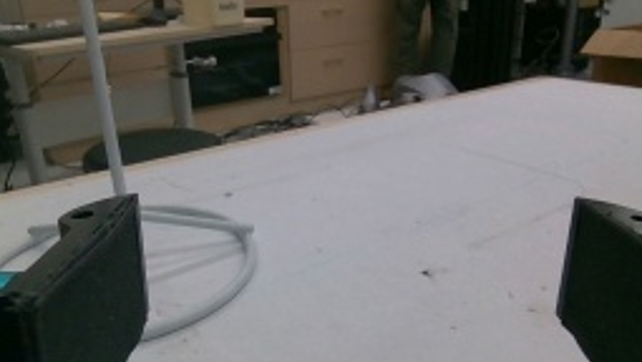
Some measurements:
The actual distance between the point at x=394, y=295 and the point at x=147, y=76 is close to 188 cm.
In camera coordinates, the point at x=23, y=86 has a depth of 158 cm.
Comparing the point at x=394, y=295 and the point at x=469, y=152, the more distant object is the point at x=469, y=152.
Looking at the point at x=421, y=328 and the point at x=436, y=94, what sits nearer the lens is the point at x=421, y=328.
With the point at x=174, y=318 set to zero depth, the point at x=147, y=76 sits at 172 cm.
From the point at x=23, y=86 to the point at x=421, y=328 it is 167 cm.
